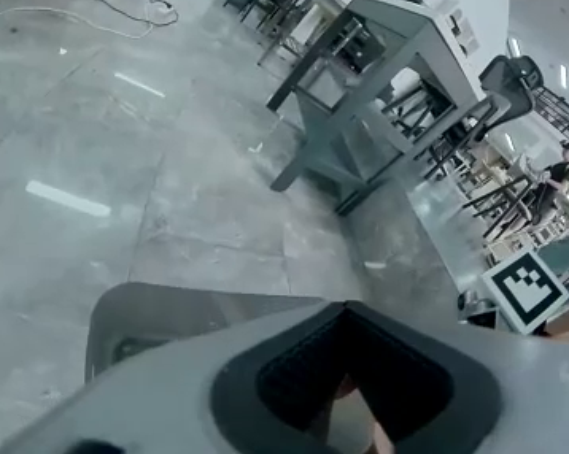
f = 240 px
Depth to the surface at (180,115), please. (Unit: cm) 80.0 cm
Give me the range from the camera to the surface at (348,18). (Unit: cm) 82.6 cm
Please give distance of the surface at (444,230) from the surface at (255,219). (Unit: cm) 79.0 cm
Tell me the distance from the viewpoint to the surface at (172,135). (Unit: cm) 73.2 cm
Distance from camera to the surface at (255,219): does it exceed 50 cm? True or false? true
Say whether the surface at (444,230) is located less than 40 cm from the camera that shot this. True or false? false
